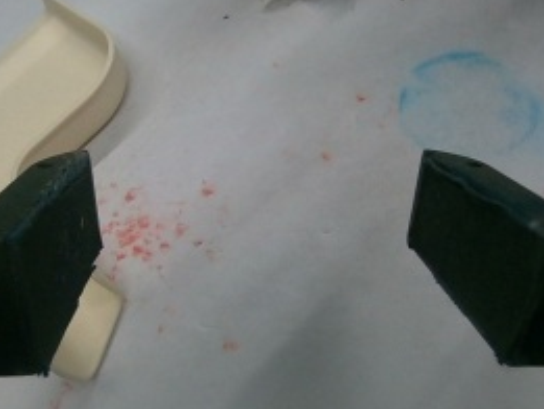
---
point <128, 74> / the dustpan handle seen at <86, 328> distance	0.122m
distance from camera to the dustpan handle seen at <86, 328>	0.152m
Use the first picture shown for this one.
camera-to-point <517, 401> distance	0.122m
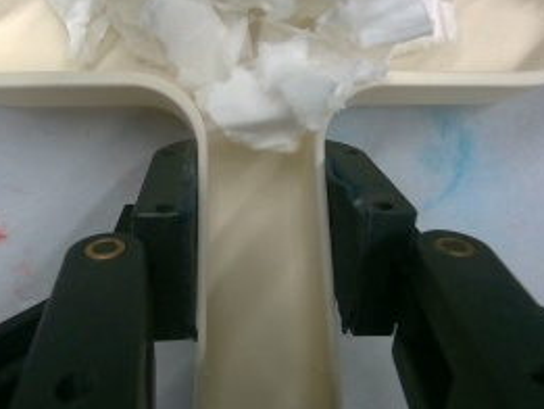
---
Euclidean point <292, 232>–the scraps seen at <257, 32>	0.041m
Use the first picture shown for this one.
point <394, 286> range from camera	0.141m
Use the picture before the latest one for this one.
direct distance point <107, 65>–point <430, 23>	0.135m
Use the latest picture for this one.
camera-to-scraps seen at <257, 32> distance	0.086m
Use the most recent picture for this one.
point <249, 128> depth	0.086m
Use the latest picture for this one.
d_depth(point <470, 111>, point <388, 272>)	0.046m
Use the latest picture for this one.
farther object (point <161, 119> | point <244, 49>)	Point <161, 119>
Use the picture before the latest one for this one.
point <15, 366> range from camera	0.077m
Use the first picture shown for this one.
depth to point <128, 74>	0.212m
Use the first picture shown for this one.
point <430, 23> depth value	0.190m
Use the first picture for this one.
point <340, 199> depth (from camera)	0.159m
